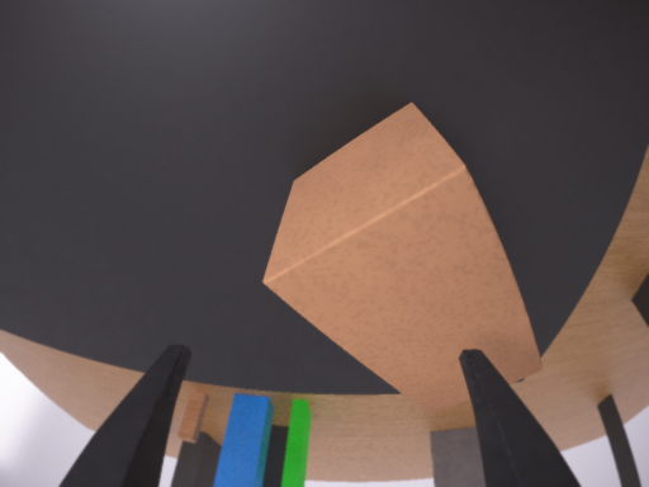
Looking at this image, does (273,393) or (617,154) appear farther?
(273,393)

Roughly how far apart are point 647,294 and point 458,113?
176.7cm

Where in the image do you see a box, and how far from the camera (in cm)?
[402, 263], 10.3 cm

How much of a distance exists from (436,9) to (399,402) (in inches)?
75.63

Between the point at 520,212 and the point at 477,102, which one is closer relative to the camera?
the point at 477,102

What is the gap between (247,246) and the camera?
8.36 inches

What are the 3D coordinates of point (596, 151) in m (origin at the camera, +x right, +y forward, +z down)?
(0.177, 0.147, -0.060)

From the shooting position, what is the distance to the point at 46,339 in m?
0.362

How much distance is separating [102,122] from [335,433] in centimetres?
241.4

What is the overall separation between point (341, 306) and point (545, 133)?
0.155 meters

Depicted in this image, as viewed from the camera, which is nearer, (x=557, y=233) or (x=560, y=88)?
(x=560, y=88)

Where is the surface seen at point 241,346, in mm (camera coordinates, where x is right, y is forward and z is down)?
(-80, 289, 100)

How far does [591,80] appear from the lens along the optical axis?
0.399 feet

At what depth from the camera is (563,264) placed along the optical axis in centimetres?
20.5

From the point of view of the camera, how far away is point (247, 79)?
0.145m

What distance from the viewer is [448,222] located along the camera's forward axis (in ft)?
0.303

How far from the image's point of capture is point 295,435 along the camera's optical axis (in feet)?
4.973

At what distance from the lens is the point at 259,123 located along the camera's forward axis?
16.0 cm
